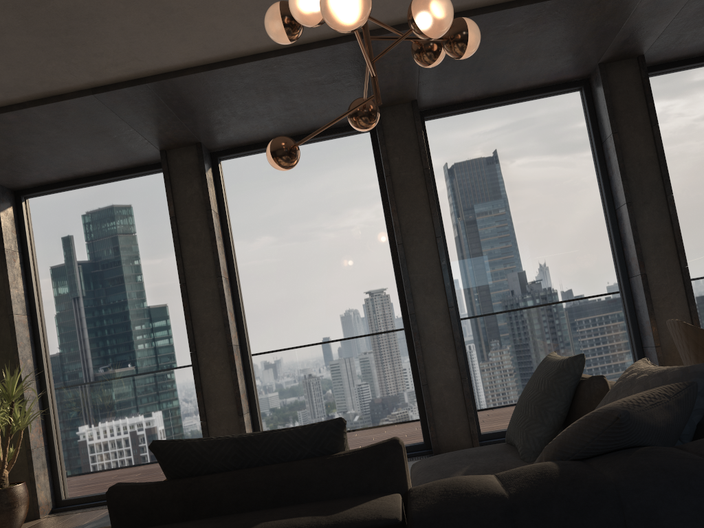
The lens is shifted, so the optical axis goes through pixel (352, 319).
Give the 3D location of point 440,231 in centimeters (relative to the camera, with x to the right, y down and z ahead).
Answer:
(74, -74, 512)

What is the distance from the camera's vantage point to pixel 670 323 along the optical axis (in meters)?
3.34

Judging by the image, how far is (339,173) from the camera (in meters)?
5.51

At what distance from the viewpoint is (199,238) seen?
531 cm

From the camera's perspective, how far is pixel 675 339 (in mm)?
3368

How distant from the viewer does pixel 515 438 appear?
104 inches

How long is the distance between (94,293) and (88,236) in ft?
1.80

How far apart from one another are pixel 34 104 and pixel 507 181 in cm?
378

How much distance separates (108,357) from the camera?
5597 millimetres

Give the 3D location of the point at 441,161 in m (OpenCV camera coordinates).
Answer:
(0.80, -1.42, 5.44)

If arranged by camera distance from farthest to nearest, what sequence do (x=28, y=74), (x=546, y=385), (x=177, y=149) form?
1. (x=177, y=149)
2. (x=28, y=74)
3. (x=546, y=385)

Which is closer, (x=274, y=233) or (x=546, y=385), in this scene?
(x=546, y=385)

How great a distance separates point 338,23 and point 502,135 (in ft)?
11.7

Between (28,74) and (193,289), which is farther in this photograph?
(193,289)

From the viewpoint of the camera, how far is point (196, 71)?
163 inches

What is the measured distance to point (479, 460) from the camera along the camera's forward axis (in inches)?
104

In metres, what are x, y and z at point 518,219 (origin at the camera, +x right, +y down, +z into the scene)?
(1.47, -0.88, 5.36)

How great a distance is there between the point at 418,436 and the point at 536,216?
7.20 ft

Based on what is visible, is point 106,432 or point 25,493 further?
point 106,432

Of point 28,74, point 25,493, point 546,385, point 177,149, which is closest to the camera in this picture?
point 546,385

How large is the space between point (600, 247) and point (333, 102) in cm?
261

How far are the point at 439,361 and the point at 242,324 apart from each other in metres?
1.79

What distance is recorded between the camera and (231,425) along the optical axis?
5.20 metres
